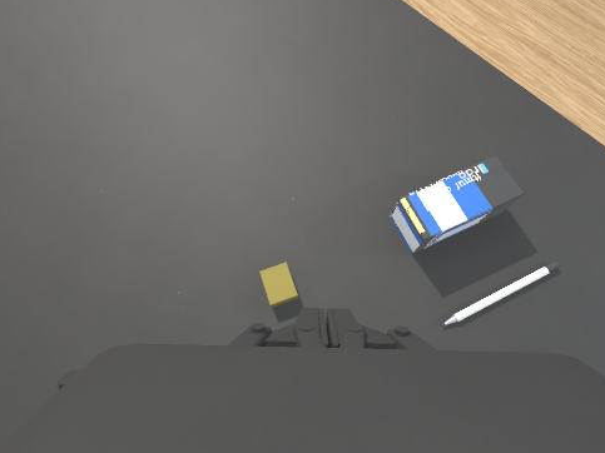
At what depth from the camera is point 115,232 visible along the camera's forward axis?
0.438m

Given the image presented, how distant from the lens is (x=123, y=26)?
1.784ft

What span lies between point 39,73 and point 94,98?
99 millimetres

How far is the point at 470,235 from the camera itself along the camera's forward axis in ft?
1.375

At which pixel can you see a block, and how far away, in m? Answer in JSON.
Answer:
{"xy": [278, 284], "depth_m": 0.391}

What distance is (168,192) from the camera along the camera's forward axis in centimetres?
45.3

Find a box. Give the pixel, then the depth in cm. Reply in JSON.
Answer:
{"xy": [455, 204], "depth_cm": 37.5}

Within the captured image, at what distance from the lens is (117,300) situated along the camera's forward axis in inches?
16.19

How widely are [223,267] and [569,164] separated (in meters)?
0.416

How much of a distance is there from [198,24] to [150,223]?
0.305 meters

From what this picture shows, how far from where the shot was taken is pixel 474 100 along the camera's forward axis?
1.565ft

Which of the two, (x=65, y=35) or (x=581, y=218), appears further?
(x=65, y=35)

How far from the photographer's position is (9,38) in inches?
21.51

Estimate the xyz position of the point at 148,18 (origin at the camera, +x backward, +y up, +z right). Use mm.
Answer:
(-547, 305, -226)

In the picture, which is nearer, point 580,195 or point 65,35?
point 580,195

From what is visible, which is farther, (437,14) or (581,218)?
(437,14)

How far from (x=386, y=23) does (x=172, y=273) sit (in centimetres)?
43.9

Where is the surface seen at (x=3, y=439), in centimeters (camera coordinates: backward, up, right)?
(-37.0, -21.2, -29.7)

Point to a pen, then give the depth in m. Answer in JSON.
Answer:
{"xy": [502, 293], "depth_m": 0.389}

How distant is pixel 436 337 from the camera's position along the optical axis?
386 mm
